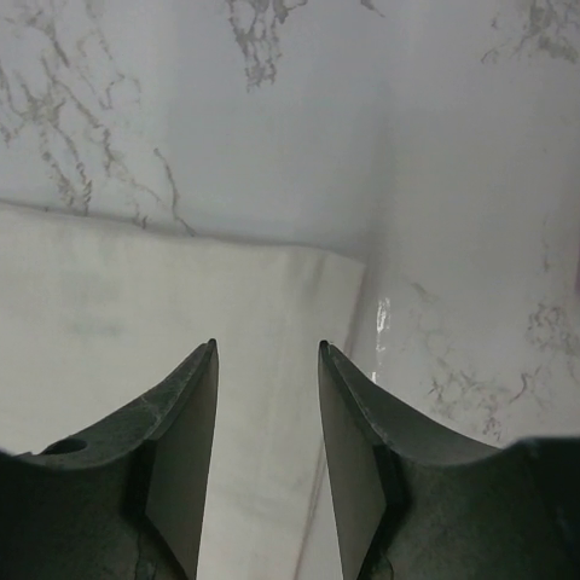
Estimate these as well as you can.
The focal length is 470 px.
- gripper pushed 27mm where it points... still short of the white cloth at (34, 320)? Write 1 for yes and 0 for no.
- 1
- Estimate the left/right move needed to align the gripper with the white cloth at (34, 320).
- For the white cloth at (34, 320): 4.3in to the left.
